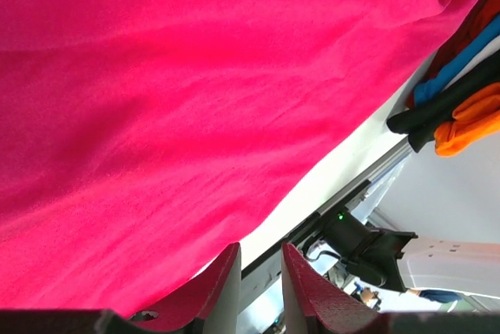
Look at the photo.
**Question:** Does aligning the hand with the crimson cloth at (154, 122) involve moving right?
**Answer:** no

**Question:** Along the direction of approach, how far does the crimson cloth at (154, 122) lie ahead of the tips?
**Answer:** About 3.8 centimetres along the axis.

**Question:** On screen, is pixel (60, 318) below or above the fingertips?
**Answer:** Pixel (60, 318) appears below the fingertips in the photo.

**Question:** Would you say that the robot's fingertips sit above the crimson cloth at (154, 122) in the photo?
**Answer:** No.

